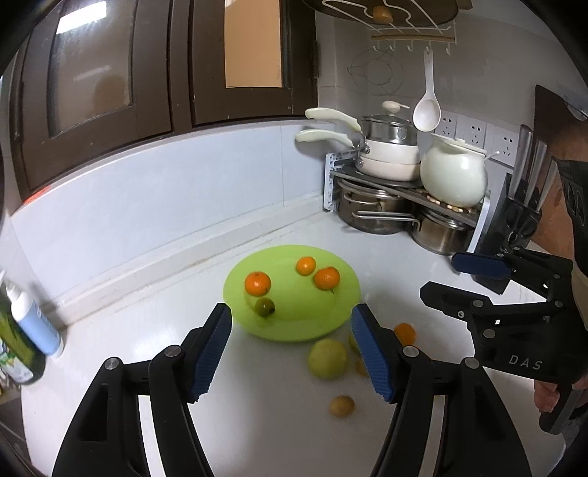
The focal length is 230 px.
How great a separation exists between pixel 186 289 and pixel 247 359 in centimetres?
18.9

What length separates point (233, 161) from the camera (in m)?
0.414

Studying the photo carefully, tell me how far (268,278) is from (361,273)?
176mm

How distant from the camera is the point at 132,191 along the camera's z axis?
0.308 m

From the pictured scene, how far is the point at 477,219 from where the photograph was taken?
0.324 metres

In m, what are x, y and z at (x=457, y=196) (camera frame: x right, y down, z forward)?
(0.315, -0.099, 0.336)

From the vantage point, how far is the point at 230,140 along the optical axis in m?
0.389

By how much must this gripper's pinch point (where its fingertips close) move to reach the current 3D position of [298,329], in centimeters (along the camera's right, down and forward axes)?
(1.0, 7.6, 16.5)

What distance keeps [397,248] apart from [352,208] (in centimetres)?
14.1

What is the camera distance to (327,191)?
0.579 m

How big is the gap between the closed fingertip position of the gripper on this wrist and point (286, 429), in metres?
0.173

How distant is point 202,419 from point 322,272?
27.7 cm

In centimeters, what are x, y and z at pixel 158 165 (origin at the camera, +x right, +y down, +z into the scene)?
(-23.0, -14.3, 32.1)

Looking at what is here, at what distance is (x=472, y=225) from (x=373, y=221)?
23.2 centimetres

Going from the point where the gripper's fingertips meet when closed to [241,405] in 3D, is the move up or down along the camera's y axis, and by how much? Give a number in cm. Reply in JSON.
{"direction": "down", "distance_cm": 14.8}

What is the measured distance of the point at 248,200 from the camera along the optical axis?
18.93 inches

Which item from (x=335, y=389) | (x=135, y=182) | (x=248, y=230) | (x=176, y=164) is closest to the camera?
(x=335, y=389)

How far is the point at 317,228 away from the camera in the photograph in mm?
555

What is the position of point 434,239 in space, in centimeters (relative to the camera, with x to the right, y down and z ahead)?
(32.3, -2.2, 43.9)

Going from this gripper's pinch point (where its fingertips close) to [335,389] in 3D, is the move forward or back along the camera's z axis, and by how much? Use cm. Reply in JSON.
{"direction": "forward", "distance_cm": 9.9}

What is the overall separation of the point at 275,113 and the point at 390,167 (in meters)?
0.304

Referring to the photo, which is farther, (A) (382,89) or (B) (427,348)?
(A) (382,89)

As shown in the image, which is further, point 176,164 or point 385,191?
point 385,191

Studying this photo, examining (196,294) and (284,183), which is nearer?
(196,294)

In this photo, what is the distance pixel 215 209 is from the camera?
43.6cm

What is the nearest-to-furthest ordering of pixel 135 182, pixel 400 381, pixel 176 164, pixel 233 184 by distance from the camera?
1. pixel 400 381
2. pixel 135 182
3. pixel 176 164
4. pixel 233 184

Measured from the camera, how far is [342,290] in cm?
35.6
